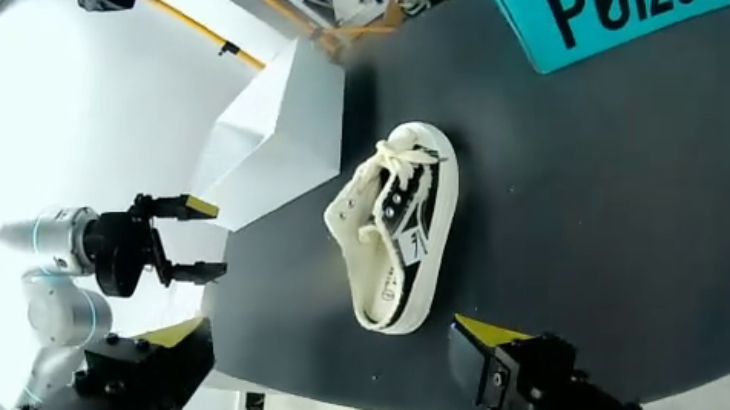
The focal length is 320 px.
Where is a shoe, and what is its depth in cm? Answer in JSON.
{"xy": [388, 220], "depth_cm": 31.1}
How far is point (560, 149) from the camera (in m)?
0.278
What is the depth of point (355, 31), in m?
1.888
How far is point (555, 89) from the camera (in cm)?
30.0
